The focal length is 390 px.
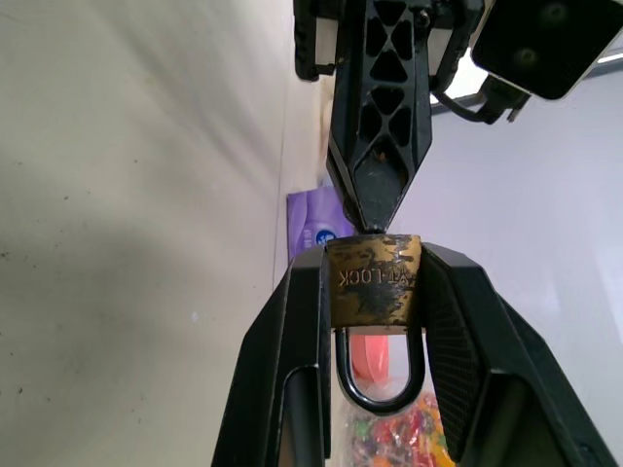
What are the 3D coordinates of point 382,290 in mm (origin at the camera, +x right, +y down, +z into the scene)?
(17, 13, 89)

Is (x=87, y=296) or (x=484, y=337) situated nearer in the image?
(x=484, y=337)

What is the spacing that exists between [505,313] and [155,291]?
14.7 cm

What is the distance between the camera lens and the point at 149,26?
0.639 ft

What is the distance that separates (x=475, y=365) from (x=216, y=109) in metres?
0.24

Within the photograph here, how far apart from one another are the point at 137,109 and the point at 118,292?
86 mm

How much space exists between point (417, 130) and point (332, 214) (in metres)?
0.27

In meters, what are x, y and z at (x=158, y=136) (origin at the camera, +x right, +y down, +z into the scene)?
(-0.074, -0.048, 0.191)

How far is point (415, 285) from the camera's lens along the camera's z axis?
9.0 cm

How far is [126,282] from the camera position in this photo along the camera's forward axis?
0.509 feet

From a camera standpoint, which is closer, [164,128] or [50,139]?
[50,139]

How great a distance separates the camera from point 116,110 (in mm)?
165

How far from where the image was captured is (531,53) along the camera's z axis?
13.5 cm

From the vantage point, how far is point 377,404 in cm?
9.1

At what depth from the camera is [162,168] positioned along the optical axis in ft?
0.62

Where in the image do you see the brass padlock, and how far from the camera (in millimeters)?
[375,282], 90 millimeters

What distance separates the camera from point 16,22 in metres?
0.12

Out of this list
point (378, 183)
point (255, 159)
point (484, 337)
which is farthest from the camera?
point (255, 159)
